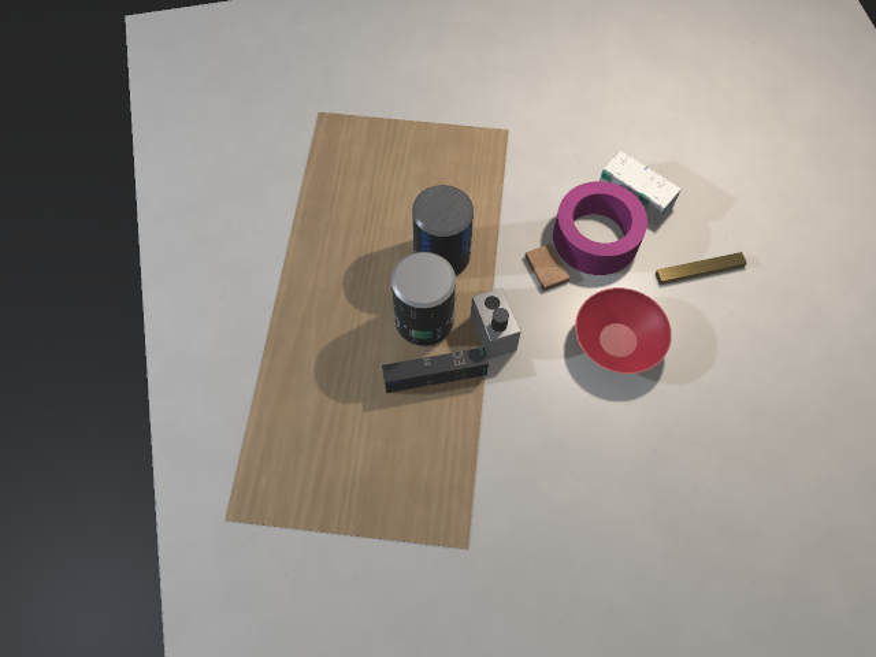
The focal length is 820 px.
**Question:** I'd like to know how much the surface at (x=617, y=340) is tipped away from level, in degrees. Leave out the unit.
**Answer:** 0

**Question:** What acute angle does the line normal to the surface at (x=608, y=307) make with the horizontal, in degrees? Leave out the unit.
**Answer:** 51

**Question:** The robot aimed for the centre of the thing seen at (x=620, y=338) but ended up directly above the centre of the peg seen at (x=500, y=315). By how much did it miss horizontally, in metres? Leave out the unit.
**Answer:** 0.153

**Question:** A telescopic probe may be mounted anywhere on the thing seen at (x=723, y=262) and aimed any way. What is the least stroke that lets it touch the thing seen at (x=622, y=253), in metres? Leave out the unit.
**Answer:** 0.034

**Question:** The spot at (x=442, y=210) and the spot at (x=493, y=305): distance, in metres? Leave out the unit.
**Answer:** 0.134

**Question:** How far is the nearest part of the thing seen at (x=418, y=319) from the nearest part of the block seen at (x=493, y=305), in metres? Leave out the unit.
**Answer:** 0.021

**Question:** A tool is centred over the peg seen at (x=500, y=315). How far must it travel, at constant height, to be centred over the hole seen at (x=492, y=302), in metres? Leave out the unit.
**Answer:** 0.031

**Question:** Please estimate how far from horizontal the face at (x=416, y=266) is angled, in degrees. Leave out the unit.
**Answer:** 0

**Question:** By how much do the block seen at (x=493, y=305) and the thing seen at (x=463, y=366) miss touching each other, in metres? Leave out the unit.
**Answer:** 0.005

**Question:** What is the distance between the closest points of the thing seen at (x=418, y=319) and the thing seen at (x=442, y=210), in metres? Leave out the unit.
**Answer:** 0.024

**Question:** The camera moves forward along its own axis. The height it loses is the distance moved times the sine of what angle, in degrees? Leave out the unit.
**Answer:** 64

